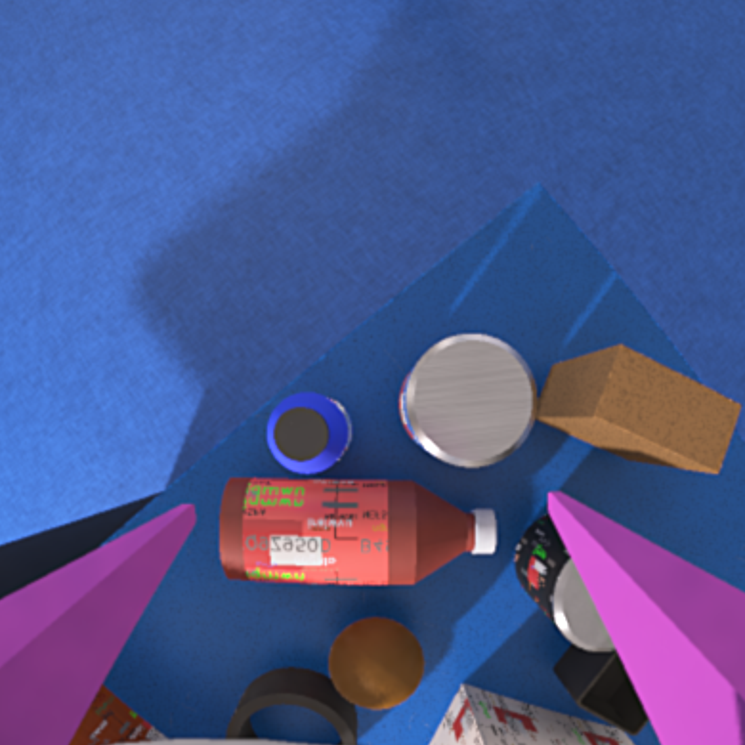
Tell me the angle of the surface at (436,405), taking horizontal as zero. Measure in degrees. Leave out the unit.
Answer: 0
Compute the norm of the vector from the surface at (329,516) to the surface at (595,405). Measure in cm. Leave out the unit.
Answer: 17
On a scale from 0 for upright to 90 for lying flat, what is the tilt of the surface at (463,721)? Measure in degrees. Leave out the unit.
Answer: 0
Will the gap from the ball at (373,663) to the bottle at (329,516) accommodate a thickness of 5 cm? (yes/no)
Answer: No.
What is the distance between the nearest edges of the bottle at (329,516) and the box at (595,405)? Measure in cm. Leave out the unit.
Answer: 7
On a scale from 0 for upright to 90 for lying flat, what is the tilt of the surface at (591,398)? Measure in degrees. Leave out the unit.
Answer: 1
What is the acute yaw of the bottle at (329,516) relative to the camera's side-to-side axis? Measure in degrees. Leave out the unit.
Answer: 1
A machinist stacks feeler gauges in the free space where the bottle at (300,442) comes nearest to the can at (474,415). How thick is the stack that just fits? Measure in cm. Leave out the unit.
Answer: 3
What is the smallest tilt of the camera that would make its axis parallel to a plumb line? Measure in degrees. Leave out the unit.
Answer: 4
